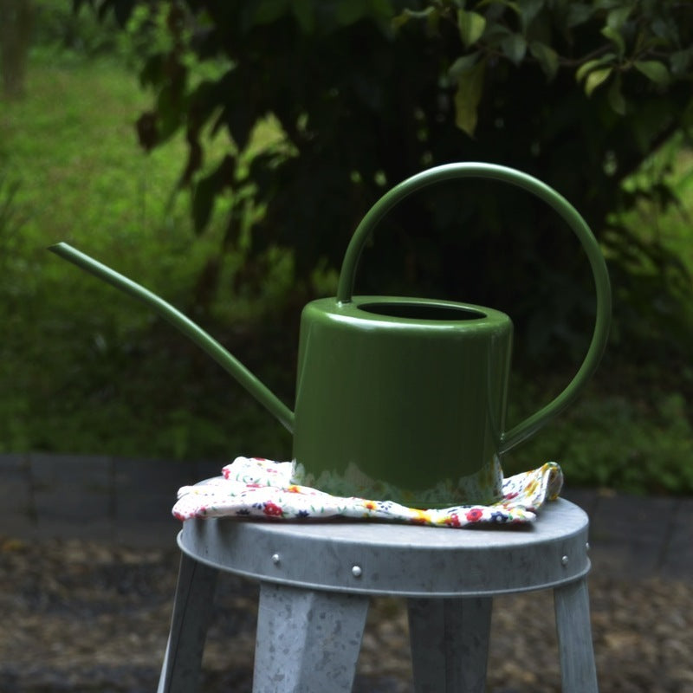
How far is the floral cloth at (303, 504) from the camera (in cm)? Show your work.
Opposite edges: (180, 489), (560, 494)
Actual size ≈ 25.0 cm
Size in the image = sqrt((560 - 180)^2 + (494 - 489)^2) = 380 px
Focal length ≈ 2880 px
Distance = focal length * actual size / size in the image = 2880 * 25.0 / 380 = 189.5 cm
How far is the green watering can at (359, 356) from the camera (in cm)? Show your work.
Opposite edges: (50, 248), (611, 311)
Actual size ≈ 37.6 cm
Size in the image = sqrt((611 - 50)^2 + (311 - 248)^2) = 565 px
Distance = focal length * actual size / size in the image = 2880 * 37.6 / 565 = 191.7 cm
